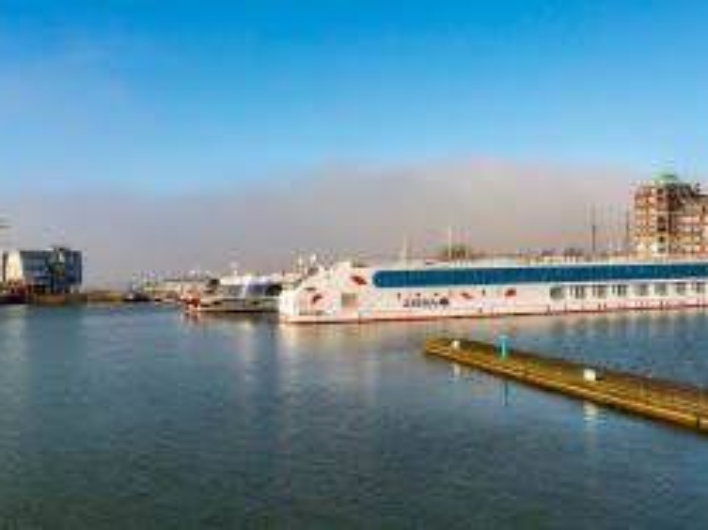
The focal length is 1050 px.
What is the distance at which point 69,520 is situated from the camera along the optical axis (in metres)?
27.1

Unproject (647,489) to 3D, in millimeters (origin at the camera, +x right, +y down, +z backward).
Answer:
(8059, 6159, -28596)

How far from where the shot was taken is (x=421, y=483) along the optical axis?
98.2 ft

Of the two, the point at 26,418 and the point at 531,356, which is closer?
the point at 26,418

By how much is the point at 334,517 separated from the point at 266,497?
2.87 metres

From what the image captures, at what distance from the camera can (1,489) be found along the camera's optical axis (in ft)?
101

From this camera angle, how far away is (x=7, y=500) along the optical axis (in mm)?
29352

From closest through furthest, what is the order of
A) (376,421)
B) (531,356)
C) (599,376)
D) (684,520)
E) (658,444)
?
(684,520)
(658,444)
(376,421)
(599,376)
(531,356)

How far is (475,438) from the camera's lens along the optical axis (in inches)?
1454

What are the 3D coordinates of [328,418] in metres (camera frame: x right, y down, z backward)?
(-1.00, 6.20, -42.32)

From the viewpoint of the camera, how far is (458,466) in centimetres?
3202

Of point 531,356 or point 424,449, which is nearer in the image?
point 424,449

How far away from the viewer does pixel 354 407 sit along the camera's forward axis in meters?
45.4

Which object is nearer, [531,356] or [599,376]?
[599,376]

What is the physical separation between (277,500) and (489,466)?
7.14 meters

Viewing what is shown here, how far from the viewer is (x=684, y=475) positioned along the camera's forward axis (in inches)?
1189

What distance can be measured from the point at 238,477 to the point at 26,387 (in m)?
29.4

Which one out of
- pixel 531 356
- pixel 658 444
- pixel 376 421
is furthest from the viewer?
pixel 531 356

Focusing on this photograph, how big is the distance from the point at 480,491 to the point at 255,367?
121ft

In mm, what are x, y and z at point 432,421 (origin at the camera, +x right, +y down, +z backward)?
(3115, 6148, -41088)

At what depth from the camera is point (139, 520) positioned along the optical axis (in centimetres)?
2690

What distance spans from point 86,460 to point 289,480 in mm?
7816

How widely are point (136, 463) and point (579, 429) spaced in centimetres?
1585
